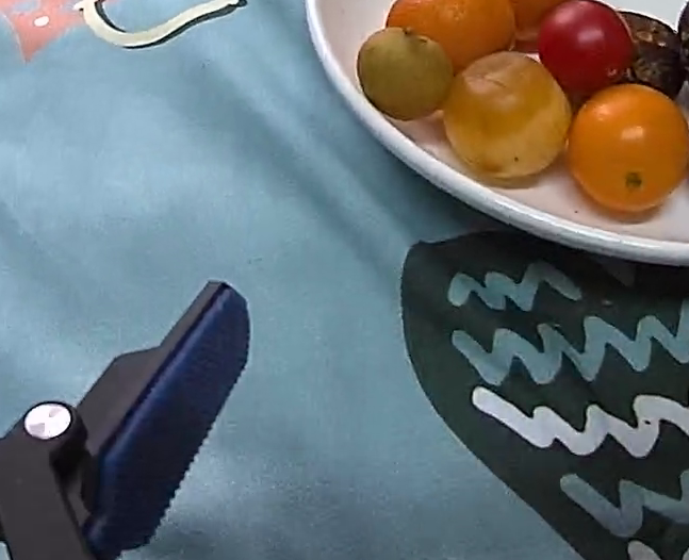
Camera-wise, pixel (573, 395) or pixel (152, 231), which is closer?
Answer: Pixel (573, 395)
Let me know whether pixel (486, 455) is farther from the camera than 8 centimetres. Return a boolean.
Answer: True
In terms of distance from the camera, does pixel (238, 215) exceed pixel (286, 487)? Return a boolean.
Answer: True
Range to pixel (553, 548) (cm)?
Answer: About 14.9 centimetres
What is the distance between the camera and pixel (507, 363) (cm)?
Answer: About 17.5 centimetres
